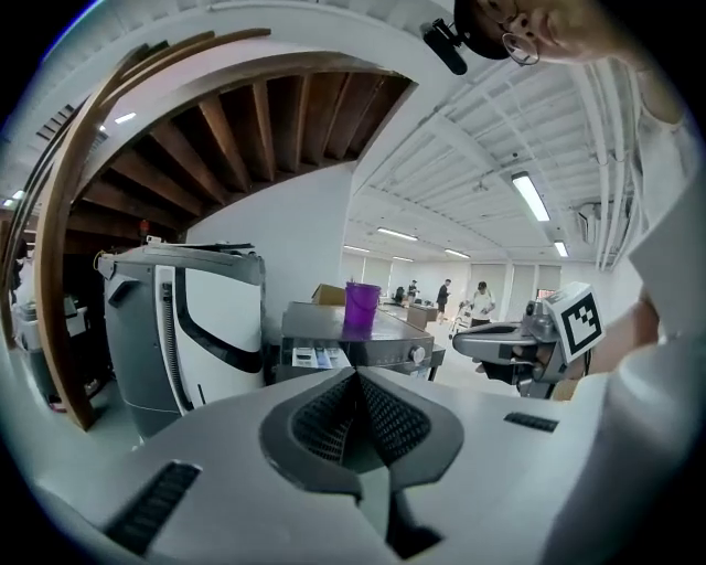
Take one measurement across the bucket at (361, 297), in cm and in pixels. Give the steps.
Real size ≈ 13.0 cm
Edge pixels: (345, 303), (375, 307)
Apparent size = √((375 − 345)² + (307 − 303)²) = 30 px
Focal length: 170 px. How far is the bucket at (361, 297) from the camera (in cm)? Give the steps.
Distance from the camera = focal length × real size / apparent size = 170 × 13.0 / 30 = 73.7 cm
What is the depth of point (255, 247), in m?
1.59
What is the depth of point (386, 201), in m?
2.71
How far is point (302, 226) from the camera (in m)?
1.76
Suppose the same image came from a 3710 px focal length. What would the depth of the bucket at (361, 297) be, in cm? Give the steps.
Distance from the camera = focal length × real size / apparent size = 3710 × 13.0 / 30 = 1607.7 cm
